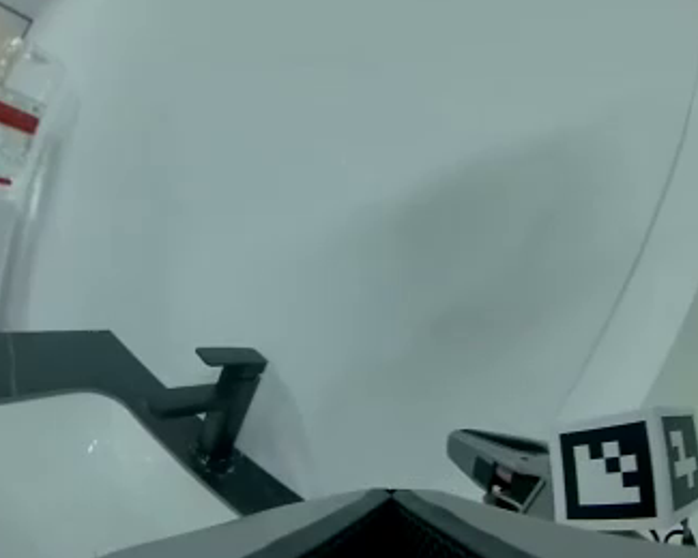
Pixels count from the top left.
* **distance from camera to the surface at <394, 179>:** 17.2 inches.
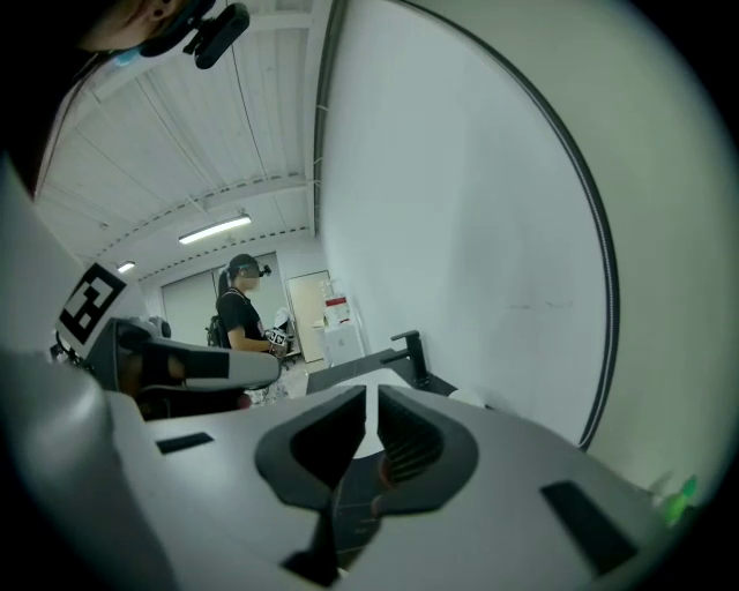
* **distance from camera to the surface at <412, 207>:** 18.8 inches.
